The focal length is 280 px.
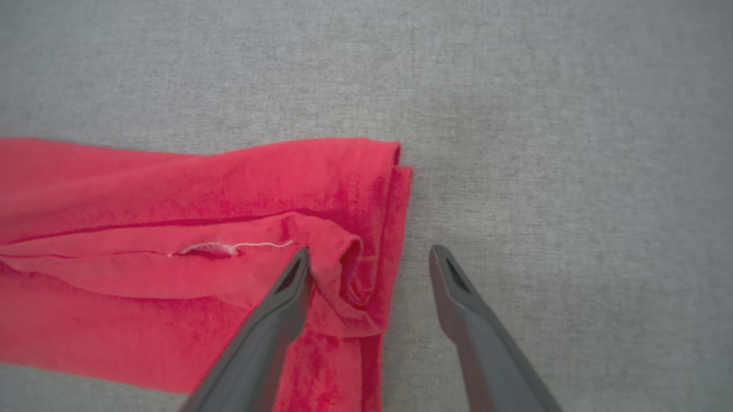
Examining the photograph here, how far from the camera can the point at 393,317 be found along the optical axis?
12.1cm

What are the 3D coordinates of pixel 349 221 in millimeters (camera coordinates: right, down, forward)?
(-7, 7, 118)

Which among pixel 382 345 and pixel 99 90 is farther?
pixel 99 90

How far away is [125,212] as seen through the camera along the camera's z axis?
0.13 metres

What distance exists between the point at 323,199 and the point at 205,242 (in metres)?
0.06

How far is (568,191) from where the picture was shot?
123mm

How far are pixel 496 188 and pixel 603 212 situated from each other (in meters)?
0.05

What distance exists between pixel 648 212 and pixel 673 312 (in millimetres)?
42

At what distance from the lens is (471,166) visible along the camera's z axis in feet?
0.42

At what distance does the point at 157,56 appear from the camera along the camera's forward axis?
161 mm

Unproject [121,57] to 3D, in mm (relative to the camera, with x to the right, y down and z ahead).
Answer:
(-147, -90, 165)

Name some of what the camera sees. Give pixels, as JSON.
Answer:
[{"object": "loose white thread", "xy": [229, 247]}]

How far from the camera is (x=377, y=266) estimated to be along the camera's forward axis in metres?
0.12

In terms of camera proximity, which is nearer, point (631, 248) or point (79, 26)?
point (631, 248)

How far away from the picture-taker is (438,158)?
131 millimetres

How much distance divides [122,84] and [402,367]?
21.4 centimetres

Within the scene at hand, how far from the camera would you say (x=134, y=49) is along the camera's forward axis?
0.17 m
